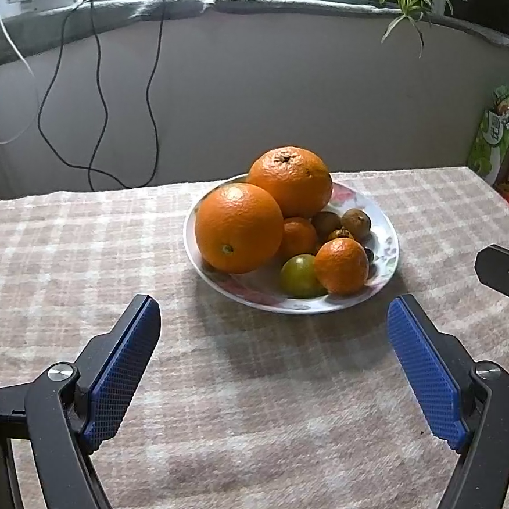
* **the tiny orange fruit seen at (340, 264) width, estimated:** 3.7 cm
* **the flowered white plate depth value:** 24.9 cm
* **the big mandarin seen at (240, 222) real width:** 6.1 cm
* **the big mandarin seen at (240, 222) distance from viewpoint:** 22.9 cm
